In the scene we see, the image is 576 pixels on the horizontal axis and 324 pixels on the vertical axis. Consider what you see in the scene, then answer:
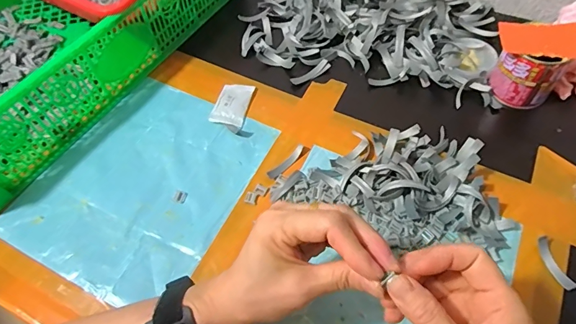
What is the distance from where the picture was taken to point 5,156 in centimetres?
41.8

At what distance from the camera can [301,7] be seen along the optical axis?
0.565 meters

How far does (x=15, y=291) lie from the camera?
1.235 ft

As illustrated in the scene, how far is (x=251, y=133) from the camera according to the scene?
46.7cm

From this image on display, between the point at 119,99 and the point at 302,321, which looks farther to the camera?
the point at 119,99

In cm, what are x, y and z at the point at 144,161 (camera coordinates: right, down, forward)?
(-16.1, -0.1, 45.4)

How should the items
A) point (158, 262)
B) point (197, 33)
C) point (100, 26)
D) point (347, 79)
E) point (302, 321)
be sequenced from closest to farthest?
1. point (302, 321)
2. point (158, 262)
3. point (100, 26)
4. point (347, 79)
5. point (197, 33)

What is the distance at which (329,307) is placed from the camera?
355 mm

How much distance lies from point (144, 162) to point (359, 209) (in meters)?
0.242

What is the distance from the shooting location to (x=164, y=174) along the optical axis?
442mm

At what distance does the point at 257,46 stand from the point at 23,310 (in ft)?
1.296

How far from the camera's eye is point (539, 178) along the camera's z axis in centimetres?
41.3

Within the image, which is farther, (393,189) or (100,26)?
(100,26)

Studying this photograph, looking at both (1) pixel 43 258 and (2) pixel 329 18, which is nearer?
(1) pixel 43 258

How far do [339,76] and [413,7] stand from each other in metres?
0.137

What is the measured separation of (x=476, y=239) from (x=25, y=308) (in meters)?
0.425

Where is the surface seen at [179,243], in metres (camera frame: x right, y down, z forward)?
(-0.107, 0.080, 0.397)

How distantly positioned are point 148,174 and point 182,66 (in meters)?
0.173

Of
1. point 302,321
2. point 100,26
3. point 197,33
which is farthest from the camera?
point 197,33

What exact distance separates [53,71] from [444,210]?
41.9cm

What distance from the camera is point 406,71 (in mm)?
499

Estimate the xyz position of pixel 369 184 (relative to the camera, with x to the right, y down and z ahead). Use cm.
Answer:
(8.3, 2.2, 40.9)

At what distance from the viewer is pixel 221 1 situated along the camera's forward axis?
0.610 meters
